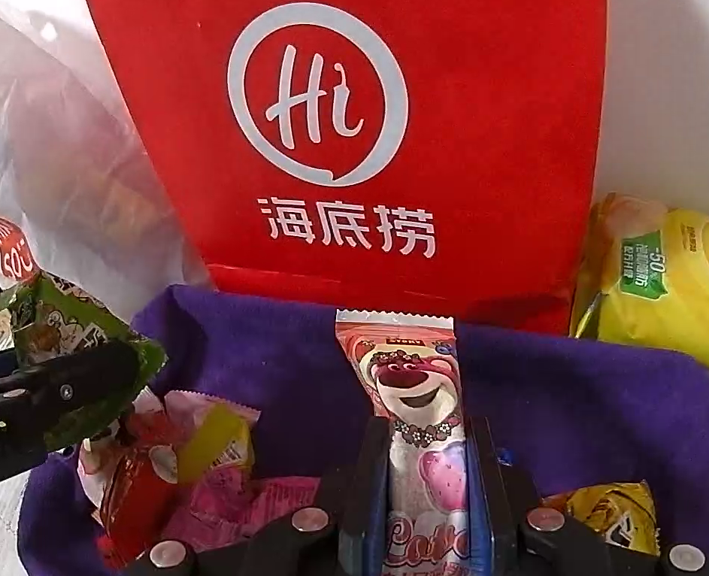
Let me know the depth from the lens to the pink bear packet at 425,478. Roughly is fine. 10 centimeters
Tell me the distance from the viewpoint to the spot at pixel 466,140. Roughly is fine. 16 centimeters
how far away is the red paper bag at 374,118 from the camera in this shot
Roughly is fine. 17 centimeters
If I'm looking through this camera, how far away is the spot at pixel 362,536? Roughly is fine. 7 centimeters
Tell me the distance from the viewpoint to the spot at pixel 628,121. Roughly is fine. 25 centimeters
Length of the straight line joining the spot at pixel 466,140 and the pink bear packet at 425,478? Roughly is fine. 12 centimeters
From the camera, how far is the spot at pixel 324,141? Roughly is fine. 19 centimeters
